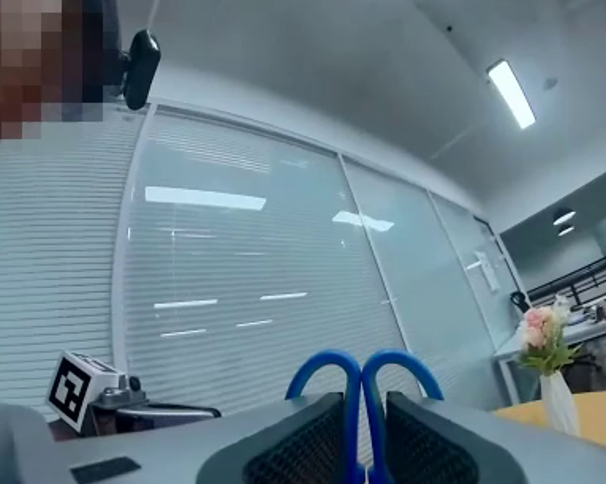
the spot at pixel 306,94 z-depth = 189.0 centimetres
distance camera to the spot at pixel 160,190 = 89.5 centimetres
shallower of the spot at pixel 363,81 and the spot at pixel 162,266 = the spot at pixel 162,266
